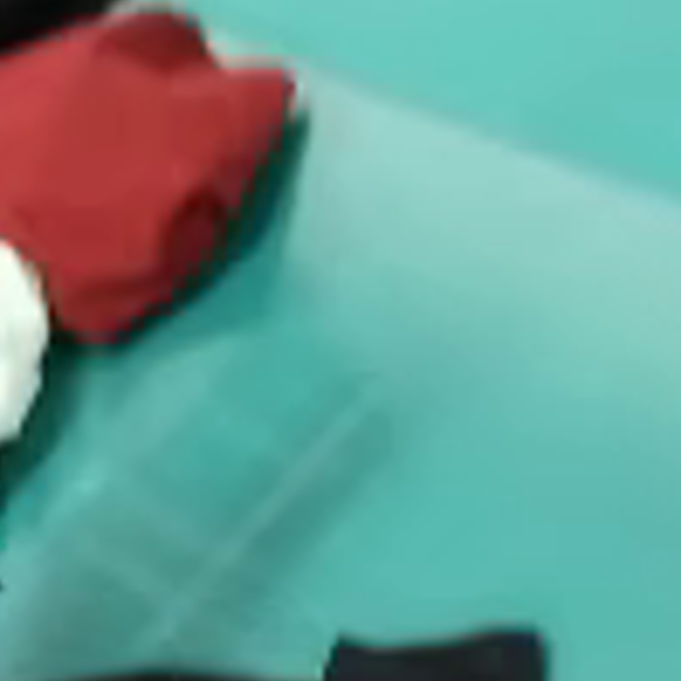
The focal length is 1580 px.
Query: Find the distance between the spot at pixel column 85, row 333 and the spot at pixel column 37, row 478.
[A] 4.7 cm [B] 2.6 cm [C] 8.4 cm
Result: C
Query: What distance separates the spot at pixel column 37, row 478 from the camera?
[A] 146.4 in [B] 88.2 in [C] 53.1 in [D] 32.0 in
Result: D
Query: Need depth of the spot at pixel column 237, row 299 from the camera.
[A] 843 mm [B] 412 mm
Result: A
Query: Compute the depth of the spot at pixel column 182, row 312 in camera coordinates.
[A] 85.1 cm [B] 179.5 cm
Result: A
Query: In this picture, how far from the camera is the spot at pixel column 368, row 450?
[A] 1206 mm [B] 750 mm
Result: B
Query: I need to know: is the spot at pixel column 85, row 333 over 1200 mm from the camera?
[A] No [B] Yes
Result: A
